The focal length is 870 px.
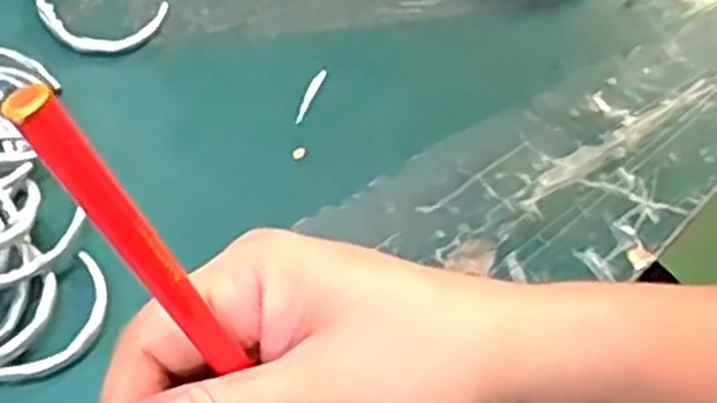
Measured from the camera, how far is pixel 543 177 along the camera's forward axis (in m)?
0.36

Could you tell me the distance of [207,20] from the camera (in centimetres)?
38.9

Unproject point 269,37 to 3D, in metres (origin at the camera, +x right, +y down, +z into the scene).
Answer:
(-0.040, -0.074, 0.388)

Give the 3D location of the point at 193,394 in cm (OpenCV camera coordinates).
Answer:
(-3.9, 4.6, 20.6)

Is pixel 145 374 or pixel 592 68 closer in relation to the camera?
pixel 145 374

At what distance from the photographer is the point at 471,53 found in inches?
15.59

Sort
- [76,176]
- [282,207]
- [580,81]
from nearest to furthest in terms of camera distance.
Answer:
[76,176] < [282,207] < [580,81]

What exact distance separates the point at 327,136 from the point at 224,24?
7.5 centimetres

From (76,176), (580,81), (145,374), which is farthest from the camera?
(580,81)

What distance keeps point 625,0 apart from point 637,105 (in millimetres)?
65

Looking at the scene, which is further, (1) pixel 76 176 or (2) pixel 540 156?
(2) pixel 540 156

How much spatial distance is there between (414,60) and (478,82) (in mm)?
30

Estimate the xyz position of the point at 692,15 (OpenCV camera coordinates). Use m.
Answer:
(0.158, -0.088, 0.416)

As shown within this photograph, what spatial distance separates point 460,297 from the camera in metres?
0.23

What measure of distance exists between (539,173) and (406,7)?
0.341 feet

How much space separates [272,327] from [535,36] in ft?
0.78

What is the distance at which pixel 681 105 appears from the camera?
38.8 cm

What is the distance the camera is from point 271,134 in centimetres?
36.1

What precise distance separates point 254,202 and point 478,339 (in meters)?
0.15

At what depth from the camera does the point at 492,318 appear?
0.23m

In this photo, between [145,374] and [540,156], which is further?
[540,156]

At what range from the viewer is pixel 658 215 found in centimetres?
35.8

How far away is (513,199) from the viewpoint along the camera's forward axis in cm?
35.4
